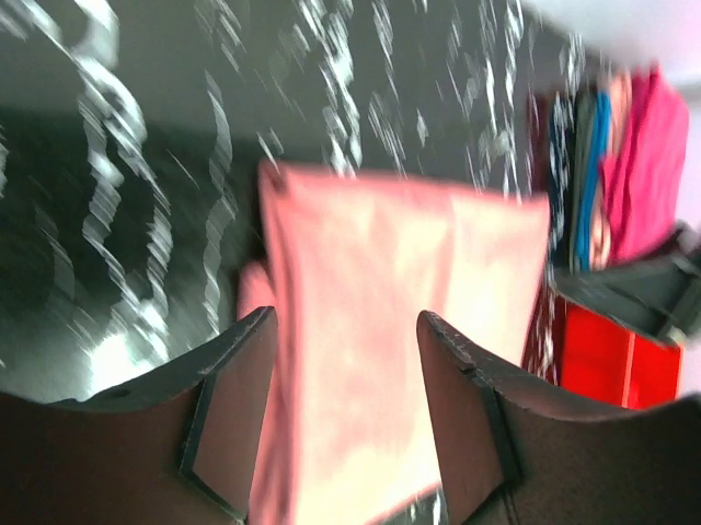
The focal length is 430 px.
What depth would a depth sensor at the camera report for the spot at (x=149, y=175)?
approx. 19.2 cm
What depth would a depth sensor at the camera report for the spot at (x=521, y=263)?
approx. 35.2 cm
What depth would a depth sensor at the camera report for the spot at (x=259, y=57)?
approx. 22.2 cm
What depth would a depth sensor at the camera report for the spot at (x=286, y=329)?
approx. 22.8 cm
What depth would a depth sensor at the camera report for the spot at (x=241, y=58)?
approx. 21.6 cm
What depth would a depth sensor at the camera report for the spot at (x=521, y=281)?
approx. 35.7 cm
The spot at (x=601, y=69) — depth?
approx. 52.3 cm
